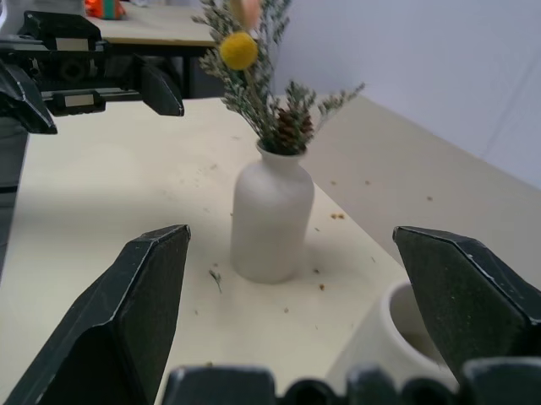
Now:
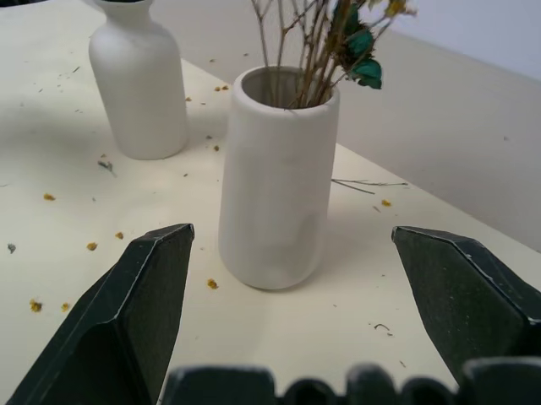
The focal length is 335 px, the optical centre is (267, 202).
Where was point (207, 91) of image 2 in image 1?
[325, 217]
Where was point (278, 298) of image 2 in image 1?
out of view
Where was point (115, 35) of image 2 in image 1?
[264, 176]
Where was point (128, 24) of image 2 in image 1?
[277, 171]
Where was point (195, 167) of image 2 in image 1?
[297, 303]
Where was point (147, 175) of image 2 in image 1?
[250, 298]
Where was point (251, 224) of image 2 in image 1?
out of view
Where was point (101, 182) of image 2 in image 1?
[208, 294]
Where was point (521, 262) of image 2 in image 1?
out of view
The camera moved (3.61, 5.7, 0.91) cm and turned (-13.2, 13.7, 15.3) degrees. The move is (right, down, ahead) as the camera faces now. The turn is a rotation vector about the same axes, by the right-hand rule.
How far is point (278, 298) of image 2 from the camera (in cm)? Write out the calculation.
In image 1: out of view, so can't triangulate
Estimated depth ≈ 23.6 cm
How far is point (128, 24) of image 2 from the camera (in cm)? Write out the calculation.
In image 1: (277, 171)
Lens distortion: small
Without the rotation = (277, 171) rotated by (13.2, -13.7, -15.3) degrees = (175, 98)
Parallax in y = 98 - 24 = 74 px
Pixels from centre = 98 - 202 = -104 px
Depth = (focal length · move down - pixels from centre · move ahead) / parallax = (335 · 5.7 - (-104) · 0.91) / 74 = (1909.5 - (-94.64)) / 74 = 2004.14 / 74 = 27.1 cm
